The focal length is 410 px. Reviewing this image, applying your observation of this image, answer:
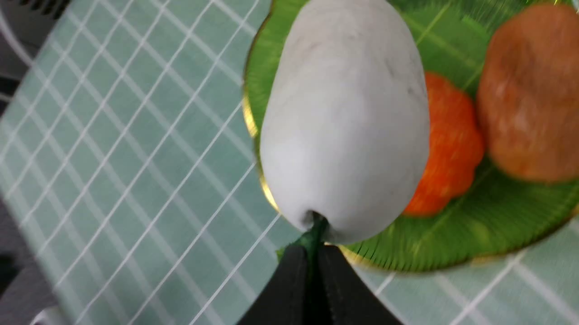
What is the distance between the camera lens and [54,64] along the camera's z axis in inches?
20.17

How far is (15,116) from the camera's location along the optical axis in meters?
0.535

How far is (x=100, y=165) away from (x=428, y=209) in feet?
1.170

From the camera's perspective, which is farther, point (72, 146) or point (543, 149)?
point (72, 146)

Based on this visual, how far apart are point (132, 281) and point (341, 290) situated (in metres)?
0.380

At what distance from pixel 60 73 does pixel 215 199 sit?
286 mm

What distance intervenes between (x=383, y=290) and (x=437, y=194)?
0.091 meters

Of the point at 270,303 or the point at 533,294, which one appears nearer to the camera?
the point at 270,303

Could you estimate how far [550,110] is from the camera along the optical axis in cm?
22.8

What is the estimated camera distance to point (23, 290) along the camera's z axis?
0.481 m

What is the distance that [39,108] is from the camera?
51.5 centimetres

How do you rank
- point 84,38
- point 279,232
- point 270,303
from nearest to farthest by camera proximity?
1. point 270,303
2. point 279,232
3. point 84,38

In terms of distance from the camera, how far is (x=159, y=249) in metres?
0.405

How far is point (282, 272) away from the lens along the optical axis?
0.097m

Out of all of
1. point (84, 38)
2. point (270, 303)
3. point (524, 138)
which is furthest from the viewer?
point (84, 38)

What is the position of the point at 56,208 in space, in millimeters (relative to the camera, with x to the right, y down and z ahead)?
(-280, 45, 478)

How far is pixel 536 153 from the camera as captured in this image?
0.236 meters

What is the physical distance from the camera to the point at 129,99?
45.0 cm

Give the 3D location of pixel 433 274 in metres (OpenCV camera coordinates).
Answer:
(0.097, 0.075, 0.296)

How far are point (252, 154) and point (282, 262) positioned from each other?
0.275 meters

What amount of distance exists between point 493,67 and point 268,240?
21.7 cm

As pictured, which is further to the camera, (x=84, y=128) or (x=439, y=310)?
(x=84, y=128)

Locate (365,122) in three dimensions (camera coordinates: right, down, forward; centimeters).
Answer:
(1.7, -1.2, 10.4)
